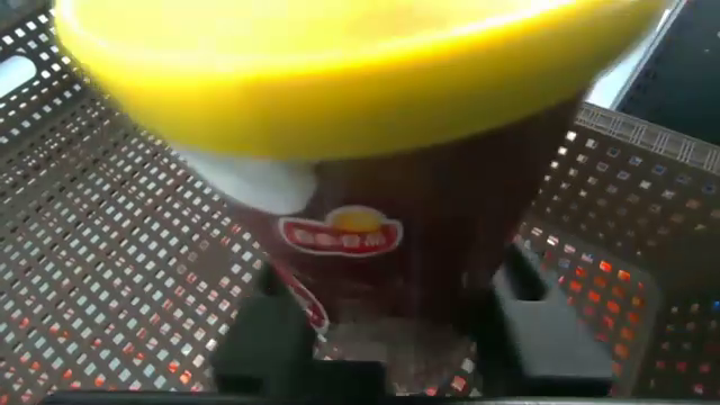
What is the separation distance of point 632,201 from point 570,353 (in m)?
0.19

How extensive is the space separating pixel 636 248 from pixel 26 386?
38.1 cm

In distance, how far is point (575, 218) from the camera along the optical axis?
23.8 centimetres

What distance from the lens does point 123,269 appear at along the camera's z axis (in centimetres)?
25.7

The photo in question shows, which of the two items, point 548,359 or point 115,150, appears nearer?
point 548,359

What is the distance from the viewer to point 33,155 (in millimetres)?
311

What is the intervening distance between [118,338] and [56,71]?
0.24 meters

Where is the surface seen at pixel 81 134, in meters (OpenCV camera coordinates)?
(-0.243, -0.064, 0.320)

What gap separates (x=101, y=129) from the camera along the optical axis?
12.54 inches

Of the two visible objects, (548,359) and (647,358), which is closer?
(548,359)

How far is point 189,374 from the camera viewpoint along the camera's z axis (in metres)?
0.22

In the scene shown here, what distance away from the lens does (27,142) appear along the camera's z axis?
31.4 centimetres

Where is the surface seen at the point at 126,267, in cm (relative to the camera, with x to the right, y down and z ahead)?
(-16.3, 4.2, 25.7)

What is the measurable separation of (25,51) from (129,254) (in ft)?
0.67

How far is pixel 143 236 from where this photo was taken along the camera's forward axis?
0.27m

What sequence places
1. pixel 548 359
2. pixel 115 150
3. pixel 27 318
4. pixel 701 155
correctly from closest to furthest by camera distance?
pixel 548 359, pixel 701 155, pixel 27 318, pixel 115 150

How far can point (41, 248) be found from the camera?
0.887ft
